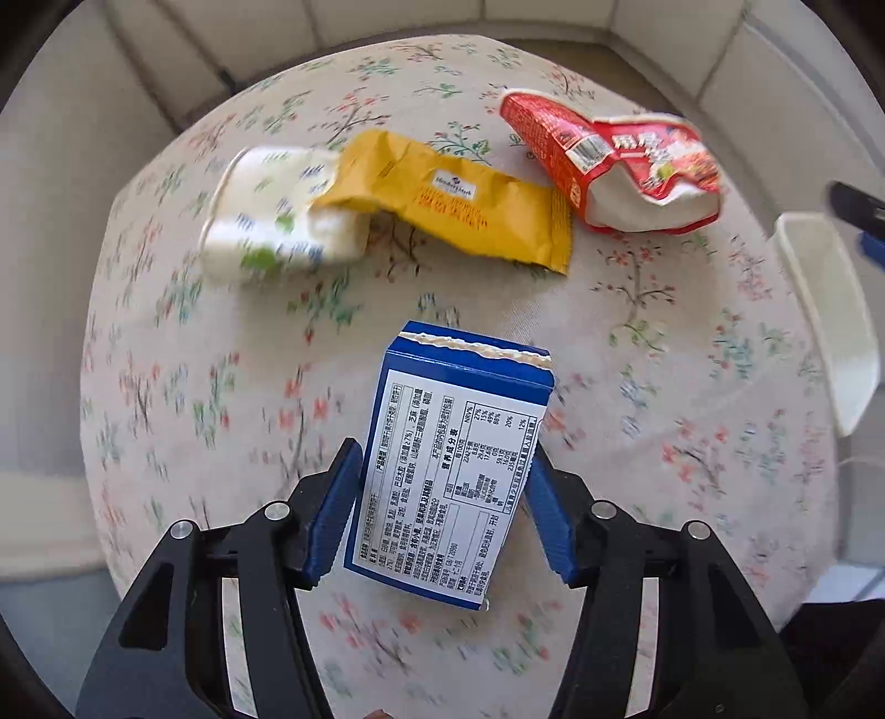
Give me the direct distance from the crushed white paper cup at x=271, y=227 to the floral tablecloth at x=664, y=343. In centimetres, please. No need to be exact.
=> roughly 21 cm
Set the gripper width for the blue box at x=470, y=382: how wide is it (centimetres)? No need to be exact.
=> My estimate is 5 cm.
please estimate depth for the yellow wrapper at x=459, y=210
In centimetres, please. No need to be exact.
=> The depth is 16 cm.
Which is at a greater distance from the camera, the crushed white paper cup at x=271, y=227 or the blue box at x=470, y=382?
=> I'd go with the crushed white paper cup.
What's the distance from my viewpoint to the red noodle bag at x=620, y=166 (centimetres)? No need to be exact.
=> About 12 cm from the camera.
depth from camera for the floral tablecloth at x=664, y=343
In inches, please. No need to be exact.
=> Depth: 6 in.
